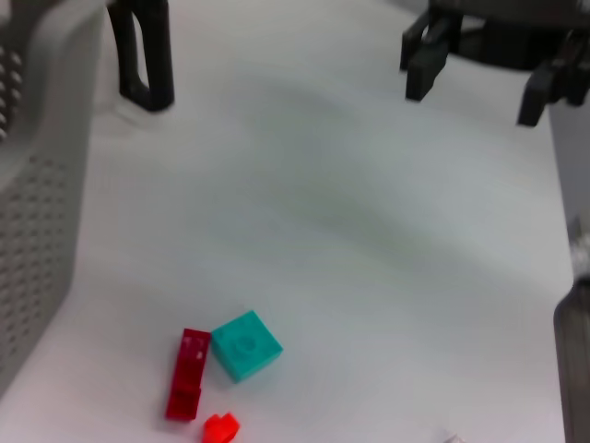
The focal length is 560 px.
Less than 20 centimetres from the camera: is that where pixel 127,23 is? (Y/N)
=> N.
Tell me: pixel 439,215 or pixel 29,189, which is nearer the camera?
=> Pixel 29,189.
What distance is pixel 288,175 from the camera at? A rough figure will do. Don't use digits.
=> Forty-five centimetres.
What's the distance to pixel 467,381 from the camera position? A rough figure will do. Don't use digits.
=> Thirty-seven centimetres.
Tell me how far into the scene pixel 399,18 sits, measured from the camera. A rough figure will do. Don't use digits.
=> Seventy-two centimetres.
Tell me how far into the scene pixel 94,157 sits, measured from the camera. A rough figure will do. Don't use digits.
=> Forty centimetres.
